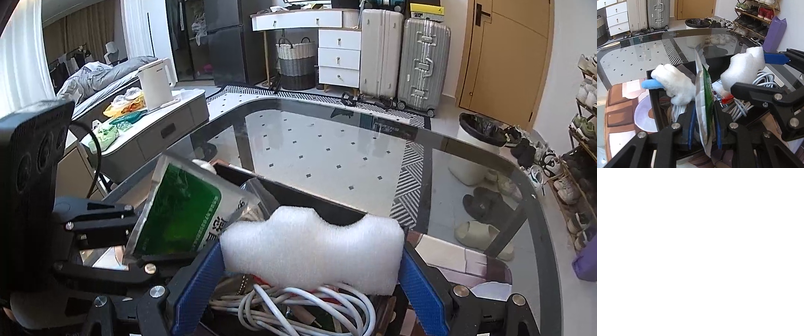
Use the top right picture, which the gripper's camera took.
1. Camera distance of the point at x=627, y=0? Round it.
About 97 centimetres.
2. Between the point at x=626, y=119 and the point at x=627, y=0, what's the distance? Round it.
About 168 centimetres.
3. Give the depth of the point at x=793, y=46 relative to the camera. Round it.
About 103 centimetres.
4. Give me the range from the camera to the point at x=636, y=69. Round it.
About 25 centimetres.
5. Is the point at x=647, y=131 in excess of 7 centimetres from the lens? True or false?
True.
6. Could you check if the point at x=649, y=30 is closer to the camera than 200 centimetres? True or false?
True.
